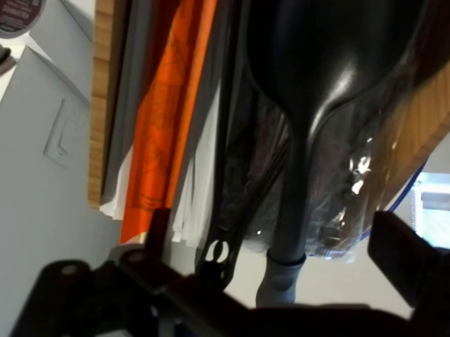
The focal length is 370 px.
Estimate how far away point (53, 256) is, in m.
0.677
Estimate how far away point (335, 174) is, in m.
0.209
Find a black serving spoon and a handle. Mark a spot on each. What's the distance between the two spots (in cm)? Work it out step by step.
Black serving spoon: at (329, 46), depth ≈ 14.5 cm
Handle: at (277, 288), depth ≈ 24.4 cm
Difference across the image ≈ 12.4 cm
Depth difference = 24.4 − 14.5 = 9.9 cm
Total distance = √(difference across the image² + depth difference²) = √(12.4² + 9.9²) = 15.9 cm
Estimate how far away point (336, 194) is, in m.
0.211
